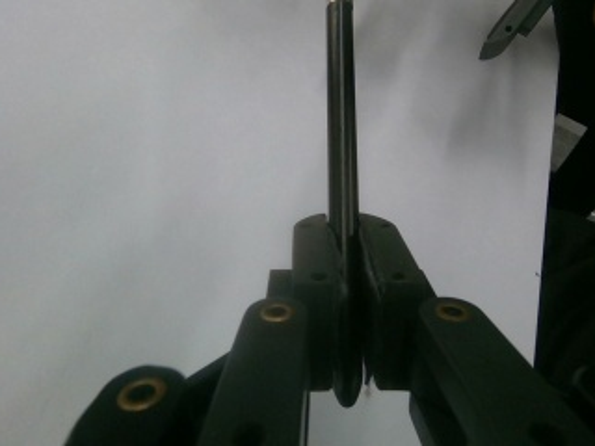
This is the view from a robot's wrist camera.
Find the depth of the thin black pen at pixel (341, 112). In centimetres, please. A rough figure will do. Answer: roughly 11 centimetres
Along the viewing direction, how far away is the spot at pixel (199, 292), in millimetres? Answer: roughly 165 millimetres
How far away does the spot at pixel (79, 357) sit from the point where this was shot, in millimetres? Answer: roughly 143 millimetres
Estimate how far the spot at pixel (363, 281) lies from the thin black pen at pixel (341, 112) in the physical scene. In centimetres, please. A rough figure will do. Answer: roughly 4 centimetres
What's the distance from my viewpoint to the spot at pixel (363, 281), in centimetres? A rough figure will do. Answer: roughly 9 centimetres
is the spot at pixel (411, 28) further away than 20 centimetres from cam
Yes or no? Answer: yes
